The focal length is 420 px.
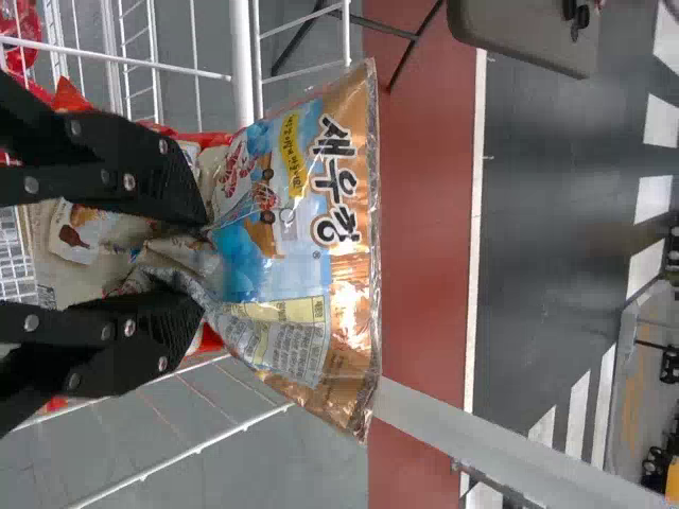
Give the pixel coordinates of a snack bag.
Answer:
(282, 212)

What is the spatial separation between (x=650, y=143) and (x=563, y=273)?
2.600 m

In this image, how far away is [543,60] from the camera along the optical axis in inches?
39.41

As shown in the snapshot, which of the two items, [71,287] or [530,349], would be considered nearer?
[71,287]

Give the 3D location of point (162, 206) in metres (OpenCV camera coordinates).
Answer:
(-0.064, -0.016, 0.148)

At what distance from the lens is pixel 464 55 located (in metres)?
2.026

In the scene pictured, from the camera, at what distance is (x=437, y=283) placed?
2.131 meters

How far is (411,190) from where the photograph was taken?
1.886 m

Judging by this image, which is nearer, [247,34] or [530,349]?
[247,34]

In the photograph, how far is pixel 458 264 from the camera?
2.243 metres

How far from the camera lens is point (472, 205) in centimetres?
225.8

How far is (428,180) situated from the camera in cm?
196.3

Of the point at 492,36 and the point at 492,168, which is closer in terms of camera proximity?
the point at 492,36

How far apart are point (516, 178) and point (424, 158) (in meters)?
0.945

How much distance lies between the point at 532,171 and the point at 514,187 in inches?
10.54

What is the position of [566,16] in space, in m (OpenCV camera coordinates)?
(0.557, -0.594, 1.040)

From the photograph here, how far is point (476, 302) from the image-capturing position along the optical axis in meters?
2.433

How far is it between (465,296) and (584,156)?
1.909 meters
